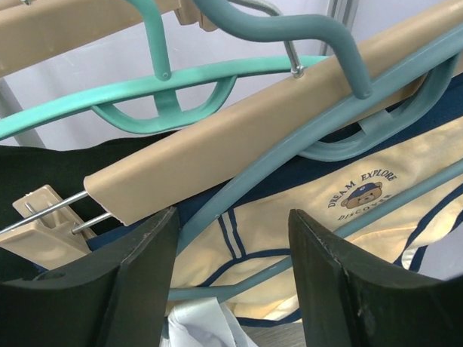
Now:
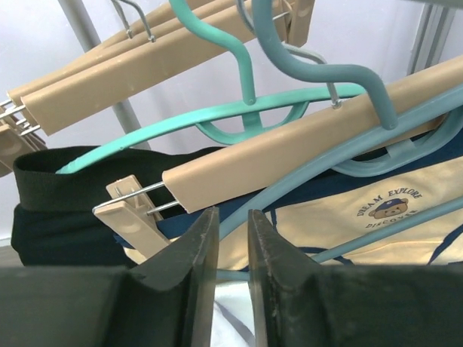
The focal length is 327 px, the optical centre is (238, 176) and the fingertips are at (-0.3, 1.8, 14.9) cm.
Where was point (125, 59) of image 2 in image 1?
out of view
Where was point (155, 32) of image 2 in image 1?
out of view
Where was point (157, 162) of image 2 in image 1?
[47, 163]
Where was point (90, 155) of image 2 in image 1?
out of view
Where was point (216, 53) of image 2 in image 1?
[118, 24]
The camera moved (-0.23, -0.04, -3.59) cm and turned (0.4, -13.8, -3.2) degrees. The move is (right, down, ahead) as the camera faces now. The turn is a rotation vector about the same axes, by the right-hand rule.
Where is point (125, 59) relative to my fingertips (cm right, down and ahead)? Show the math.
Same point in image 1: out of view, so can't triangulate
Depth ~ 22.2 cm
Right of the camera = (x - centre x) * depth / focal length = (125 - 238) * 22.2 / 327 = -7.7 cm
Down from the camera = (y - centre y) * depth / focal length = (59 - 176) * 22.2 / 327 = -7.9 cm
From the fingertips = (right, down, depth) - fingertips = (-7.7, -7.9, 22.2) - (-0.3, 1.8, 14.9) = (-7.4, -9.7, 7.3) cm
Between the fingers? no
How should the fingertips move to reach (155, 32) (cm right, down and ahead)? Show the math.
Same point in image 1: out of view, so can't triangulate
Depth ~ 23.4 cm
Right of the camera = (x - centre x) * depth / focal length = (155 - 238) * 23.4 / 327 = -5.9 cm
Down from the camera = (y - centre y) * depth / focal length = (32 - 176) * 23.4 / 327 = -10.3 cm
From the fingertips = (right, down, depth) - fingertips = (-5.9, -10.3, 23.4) - (-0.3, 1.8, 14.9) = (-5.6, -12.1, 8.5) cm
Between the fingers? no
